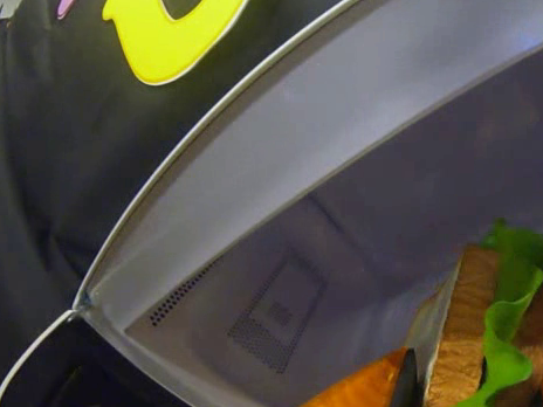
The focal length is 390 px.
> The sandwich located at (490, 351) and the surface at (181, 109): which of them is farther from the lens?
The surface at (181, 109)
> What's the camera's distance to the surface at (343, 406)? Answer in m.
0.094 metres
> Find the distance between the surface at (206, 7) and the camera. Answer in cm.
42.4 centimetres
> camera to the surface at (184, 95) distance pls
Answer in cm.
48.0 centimetres
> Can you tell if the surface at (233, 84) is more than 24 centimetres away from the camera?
Yes
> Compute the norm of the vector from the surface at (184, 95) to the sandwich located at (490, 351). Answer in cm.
47.9 centimetres
